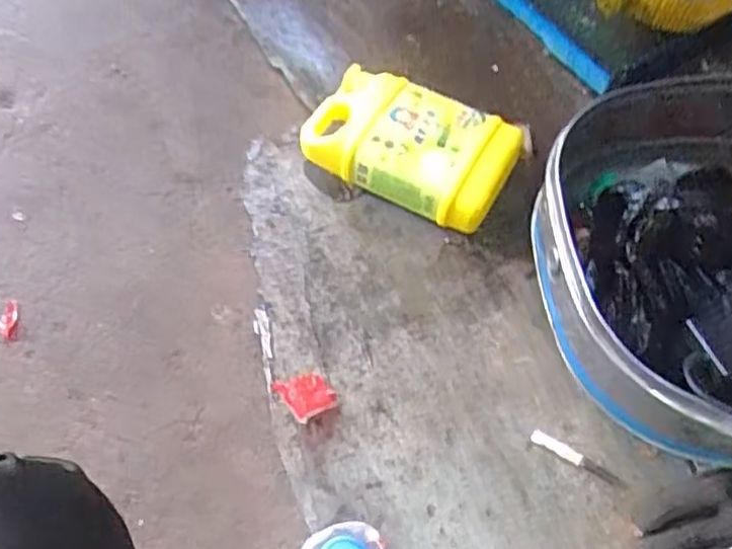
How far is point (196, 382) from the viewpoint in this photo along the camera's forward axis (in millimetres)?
664

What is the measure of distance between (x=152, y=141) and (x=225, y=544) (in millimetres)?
484

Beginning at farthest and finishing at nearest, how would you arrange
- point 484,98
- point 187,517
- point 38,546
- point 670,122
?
1. point 484,98
2. point 670,122
3. point 187,517
4. point 38,546

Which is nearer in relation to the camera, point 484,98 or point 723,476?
point 723,476

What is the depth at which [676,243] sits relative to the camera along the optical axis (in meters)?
0.570

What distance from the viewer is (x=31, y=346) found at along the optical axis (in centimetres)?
68.3

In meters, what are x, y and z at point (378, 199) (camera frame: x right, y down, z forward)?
(0.014, -0.085, 0.763)

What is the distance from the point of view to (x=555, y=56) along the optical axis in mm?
893

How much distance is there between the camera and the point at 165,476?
61.7 cm

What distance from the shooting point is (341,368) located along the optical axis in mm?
672

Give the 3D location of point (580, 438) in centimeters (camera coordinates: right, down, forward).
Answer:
(20.5, 15.6, 64.6)

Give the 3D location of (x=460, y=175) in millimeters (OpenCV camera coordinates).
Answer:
(98, -103, 706)

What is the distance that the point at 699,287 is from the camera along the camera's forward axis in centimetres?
60.1

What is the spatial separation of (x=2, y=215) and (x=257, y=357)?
364mm

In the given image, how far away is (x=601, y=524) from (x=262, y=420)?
0.324 m

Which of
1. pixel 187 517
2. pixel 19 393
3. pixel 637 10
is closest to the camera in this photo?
pixel 187 517

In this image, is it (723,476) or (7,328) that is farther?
(7,328)

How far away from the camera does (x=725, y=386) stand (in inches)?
19.99

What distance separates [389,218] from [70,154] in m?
0.411

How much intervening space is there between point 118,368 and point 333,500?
249mm

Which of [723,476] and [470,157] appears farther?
[470,157]

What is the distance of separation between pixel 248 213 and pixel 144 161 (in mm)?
159

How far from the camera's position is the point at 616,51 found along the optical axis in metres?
0.865
